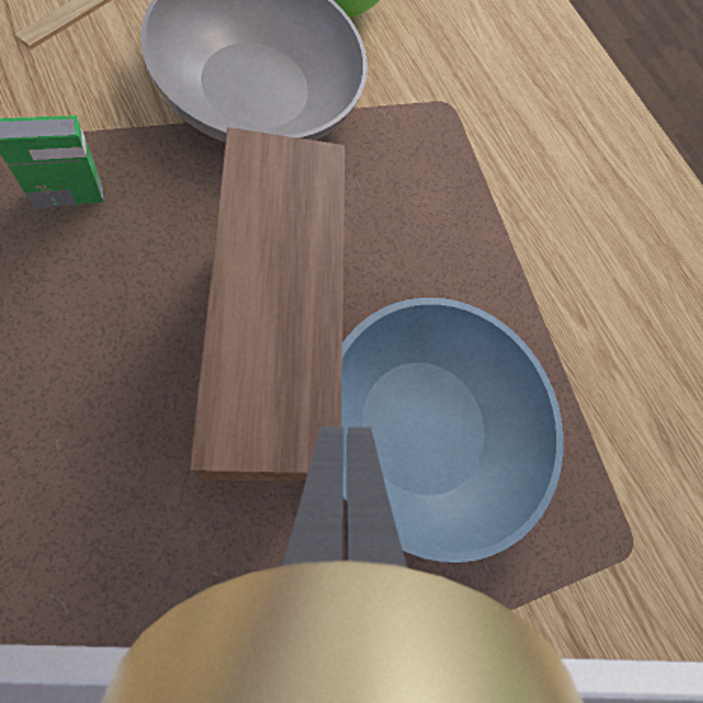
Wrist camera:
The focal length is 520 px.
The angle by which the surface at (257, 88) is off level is 0 degrees.
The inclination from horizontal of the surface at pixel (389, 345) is 41 degrees.
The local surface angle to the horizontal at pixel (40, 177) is 90 degrees.
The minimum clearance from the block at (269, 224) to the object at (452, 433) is 0.6 cm.
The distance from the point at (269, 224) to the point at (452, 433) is 20.9 cm.
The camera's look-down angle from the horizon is 70 degrees.
